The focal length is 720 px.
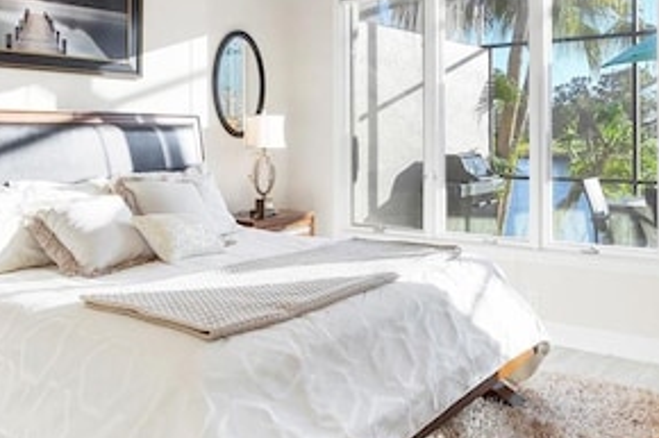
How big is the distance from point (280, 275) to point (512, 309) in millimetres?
1035

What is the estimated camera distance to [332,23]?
5.26 metres

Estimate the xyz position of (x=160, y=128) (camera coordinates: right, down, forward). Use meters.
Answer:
(-1.05, -0.57, 4.44)

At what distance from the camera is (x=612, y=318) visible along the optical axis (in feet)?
14.2

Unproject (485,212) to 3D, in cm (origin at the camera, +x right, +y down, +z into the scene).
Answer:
(102, -6, 484)

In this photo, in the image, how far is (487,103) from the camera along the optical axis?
473cm

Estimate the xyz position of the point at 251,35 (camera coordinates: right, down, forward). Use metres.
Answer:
(-0.58, -1.36, 5.19)

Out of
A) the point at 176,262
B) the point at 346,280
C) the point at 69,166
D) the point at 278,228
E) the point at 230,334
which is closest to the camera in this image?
the point at 230,334

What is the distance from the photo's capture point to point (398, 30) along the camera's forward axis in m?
5.07

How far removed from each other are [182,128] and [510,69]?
214cm

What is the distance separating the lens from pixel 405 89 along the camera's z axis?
512cm

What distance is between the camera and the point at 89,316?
2226 millimetres

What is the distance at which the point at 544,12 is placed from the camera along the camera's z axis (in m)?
4.37

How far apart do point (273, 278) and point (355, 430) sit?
0.81m

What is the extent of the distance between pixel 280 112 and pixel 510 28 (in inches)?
73.2

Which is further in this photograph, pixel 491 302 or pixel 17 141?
pixel 17 141

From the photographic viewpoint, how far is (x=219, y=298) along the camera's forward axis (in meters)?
2.41

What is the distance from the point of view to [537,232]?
4579mm

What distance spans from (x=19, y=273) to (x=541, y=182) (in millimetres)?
3052

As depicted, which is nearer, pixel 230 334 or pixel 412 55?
pixel 230 334

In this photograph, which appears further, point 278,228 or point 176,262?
point 278,228

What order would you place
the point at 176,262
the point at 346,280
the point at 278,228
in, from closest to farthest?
the point at 346,280, the point at 176,262, the point at 278,228

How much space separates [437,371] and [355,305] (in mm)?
383
